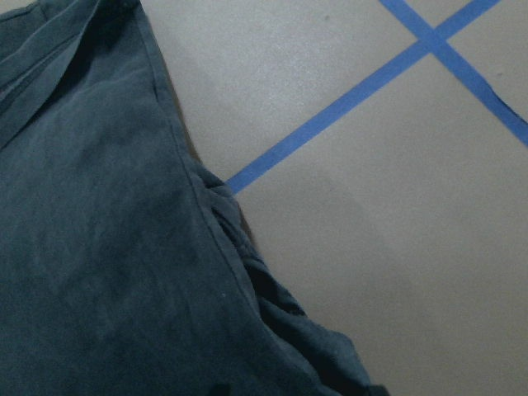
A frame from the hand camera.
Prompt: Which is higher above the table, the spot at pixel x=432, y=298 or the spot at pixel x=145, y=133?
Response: spot at pixel x=145, y=133

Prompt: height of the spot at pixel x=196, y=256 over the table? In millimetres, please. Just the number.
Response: 35

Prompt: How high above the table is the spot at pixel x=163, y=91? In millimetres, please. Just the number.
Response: 19

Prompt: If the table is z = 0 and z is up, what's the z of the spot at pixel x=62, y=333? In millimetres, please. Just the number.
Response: 21

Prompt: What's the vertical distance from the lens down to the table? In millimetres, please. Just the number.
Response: 202

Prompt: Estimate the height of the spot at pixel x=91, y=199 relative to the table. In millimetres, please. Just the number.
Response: 31

